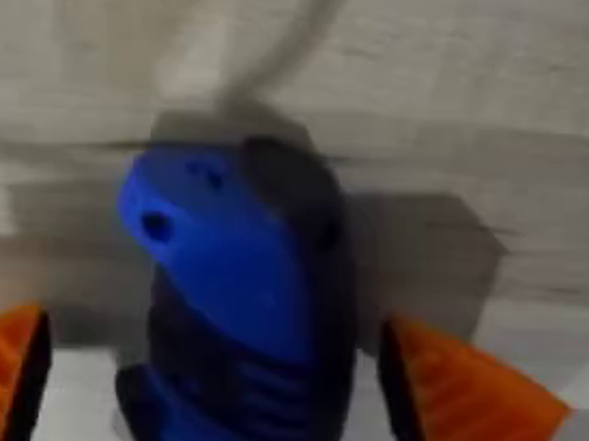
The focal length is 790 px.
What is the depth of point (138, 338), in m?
0.210
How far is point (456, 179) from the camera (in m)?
0.178
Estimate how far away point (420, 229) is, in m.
0.187
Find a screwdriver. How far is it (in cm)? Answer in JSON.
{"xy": [228, 377], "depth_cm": 16.7}
